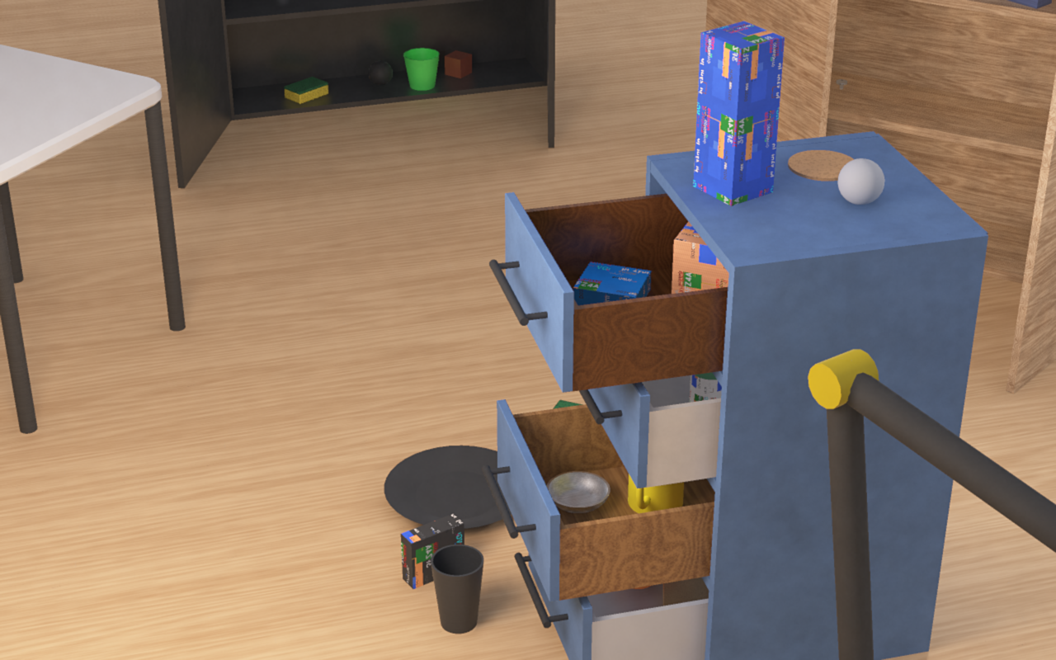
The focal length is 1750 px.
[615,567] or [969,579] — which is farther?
[969,579]

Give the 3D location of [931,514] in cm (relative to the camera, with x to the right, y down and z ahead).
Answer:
(51.2, 23.4, 222.3)

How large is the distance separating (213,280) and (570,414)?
3.715ft

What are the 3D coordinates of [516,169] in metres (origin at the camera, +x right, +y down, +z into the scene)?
(-0.024, -0.340, 3.704)

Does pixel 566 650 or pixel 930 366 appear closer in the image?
pixel 930 366

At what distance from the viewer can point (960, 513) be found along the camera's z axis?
2616 mm

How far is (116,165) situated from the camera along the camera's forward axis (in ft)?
12.22

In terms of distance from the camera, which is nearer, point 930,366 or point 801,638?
point 930,366

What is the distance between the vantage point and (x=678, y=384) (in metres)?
2.32

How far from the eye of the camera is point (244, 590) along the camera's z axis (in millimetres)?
2456

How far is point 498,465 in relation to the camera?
237.2cm

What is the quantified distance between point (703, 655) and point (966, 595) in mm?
424

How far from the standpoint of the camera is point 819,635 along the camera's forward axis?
7.466 feet

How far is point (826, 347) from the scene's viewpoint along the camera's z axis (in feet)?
6.74

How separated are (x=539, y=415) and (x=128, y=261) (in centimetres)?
128.3

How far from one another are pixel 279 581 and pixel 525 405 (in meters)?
0.58

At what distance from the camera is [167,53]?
3.47 m
